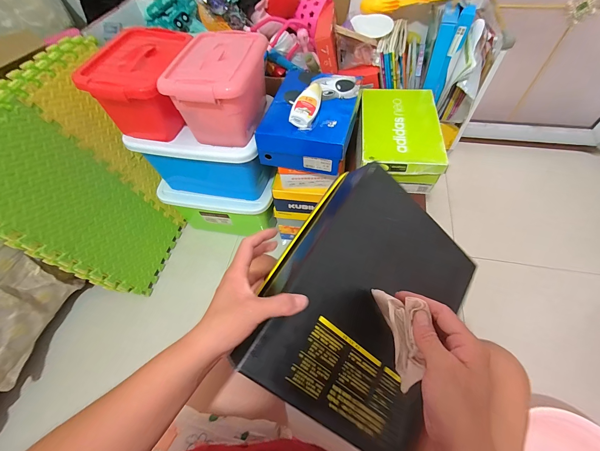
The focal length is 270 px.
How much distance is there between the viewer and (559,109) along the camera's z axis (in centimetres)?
151.0

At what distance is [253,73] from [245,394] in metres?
0.620

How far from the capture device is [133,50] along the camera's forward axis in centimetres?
66.2

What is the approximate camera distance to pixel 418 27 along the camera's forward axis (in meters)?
0.916

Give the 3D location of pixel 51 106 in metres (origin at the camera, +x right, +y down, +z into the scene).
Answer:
(-0.650, -0.313, 0.714)

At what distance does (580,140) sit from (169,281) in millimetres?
1910

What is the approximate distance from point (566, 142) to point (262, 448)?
1.761 m

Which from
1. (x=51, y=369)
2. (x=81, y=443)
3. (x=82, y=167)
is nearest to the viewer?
(x=81, y=443)

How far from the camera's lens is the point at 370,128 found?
2.282 ft

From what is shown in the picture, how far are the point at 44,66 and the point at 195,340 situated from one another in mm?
907

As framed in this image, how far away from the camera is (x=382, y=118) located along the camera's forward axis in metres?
0.716

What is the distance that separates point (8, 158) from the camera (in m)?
0.643

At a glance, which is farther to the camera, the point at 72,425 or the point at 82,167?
the point at 82,167

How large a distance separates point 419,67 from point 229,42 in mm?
546

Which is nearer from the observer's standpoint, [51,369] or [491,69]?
[491,69]

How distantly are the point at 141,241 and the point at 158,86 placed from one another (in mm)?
569

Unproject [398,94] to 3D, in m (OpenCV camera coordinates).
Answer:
(0.274, -0.364, 0.758)

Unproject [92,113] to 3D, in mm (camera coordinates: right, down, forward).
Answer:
(-609, -328, 799)

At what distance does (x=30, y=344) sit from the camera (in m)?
0.842

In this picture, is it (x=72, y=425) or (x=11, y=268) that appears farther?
(x=11, y=268)

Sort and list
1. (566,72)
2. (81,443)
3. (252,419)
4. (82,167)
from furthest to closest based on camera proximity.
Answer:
(566,72) → (82,167) → (252,419) → (81,443)

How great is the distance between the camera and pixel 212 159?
700mm

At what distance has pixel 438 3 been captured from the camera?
78.1 centimetres
